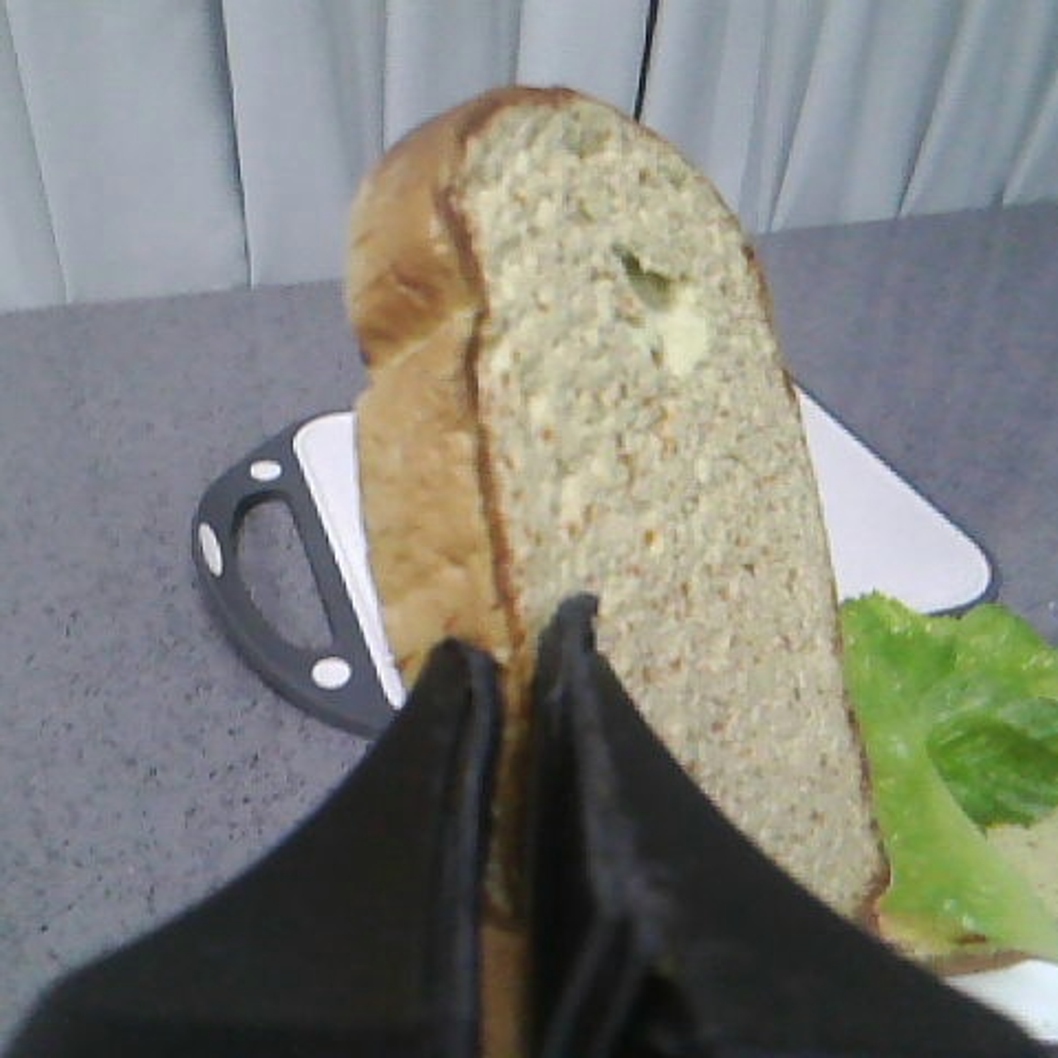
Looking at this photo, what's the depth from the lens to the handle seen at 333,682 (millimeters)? 433 mm
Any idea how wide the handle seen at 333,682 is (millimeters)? 60 mm
